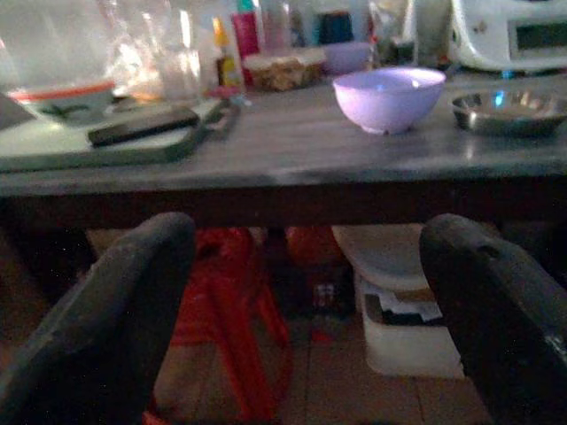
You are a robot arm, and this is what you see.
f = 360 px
true distance the spot at pixel (138, 232) to the spot at pixel (328, 195) (centimetres) ... 31.1
camera distance difference the spot at pixel (328, 195) vs the spot at pixel (138, 232) (centimetres) ... 30.1
range delta the spot at pixel (397, 19) minus the spot at pixel (210, 117) (centimetres) ... 29.8
straight-line distance the spot at pixel (514, 293) to the spot at pixel (131, 15) (centimetres) ... 74.3
the spot at pixel (236, 166) compared to the spot at pixel (131, 15), nearer ... spot at pixel (236, 166)
estimated depth of the spot at pixel (514, 293) (centimetres) ... 6.6
direct distance the spot at pixel (210, 117)–the spot at pixel (236, 166) (centimetres) ... 16.8
